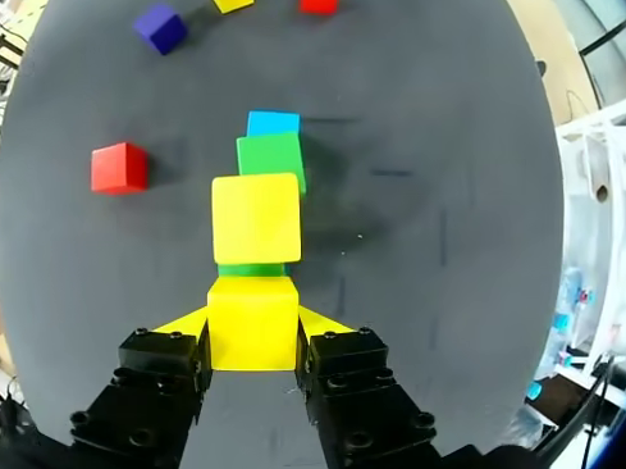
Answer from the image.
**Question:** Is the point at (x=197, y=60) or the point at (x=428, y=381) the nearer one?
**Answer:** the point at (x=197, y=60)

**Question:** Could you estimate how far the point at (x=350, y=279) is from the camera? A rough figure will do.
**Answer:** 186 millimetres

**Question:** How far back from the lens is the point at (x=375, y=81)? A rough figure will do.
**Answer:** 181 millimetres

